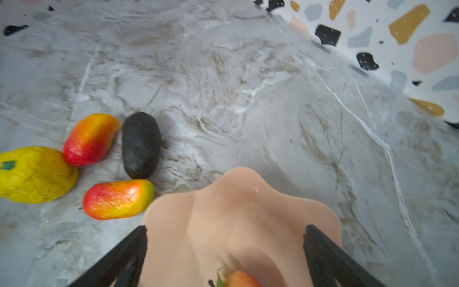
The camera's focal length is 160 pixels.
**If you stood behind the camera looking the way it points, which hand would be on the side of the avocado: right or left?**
Left

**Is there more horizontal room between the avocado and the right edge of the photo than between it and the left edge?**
Yes

